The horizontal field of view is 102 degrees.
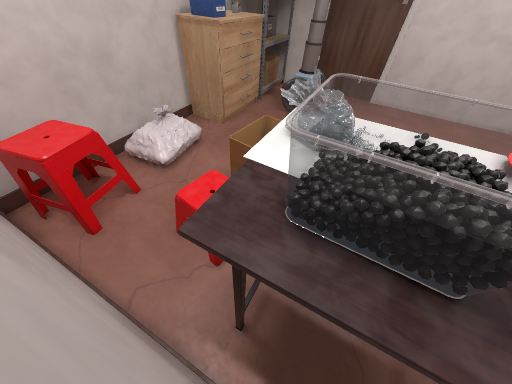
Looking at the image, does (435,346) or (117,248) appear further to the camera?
(117,248)

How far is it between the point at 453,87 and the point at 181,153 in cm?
286.2

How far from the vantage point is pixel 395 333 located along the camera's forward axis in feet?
0.84

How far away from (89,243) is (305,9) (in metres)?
3.08

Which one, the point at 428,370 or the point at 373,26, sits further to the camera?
the point at 373,26

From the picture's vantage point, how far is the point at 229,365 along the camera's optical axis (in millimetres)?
765

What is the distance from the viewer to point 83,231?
44.37 inches

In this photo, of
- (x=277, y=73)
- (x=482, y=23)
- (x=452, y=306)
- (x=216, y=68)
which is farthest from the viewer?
(x=277, y=73)

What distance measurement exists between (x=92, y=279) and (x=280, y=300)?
86.5 cm

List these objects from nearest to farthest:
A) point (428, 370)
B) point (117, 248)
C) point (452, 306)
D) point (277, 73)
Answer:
1. point (428, 370)
2. point (452, 306)
3. point (117, 248)
4. point (277, 73)

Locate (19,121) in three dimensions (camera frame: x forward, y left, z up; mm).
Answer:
(1093, 1245, 371)

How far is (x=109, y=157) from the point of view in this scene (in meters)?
1.12

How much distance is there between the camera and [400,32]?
2150mm

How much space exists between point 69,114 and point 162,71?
0.77m

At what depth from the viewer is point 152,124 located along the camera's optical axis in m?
1.56

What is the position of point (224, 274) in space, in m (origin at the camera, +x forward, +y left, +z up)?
(1.001, 0.152, -0.398)

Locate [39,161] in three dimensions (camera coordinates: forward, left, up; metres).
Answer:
(0.852, 0.888, 0.125)

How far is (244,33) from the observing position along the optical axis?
171.7cm

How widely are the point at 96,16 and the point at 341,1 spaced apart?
2337 millimetres

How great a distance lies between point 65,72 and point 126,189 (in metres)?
0.73

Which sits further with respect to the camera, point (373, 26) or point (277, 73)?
point (277, 73)

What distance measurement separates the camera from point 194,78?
1894 mm

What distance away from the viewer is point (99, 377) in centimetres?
7.8
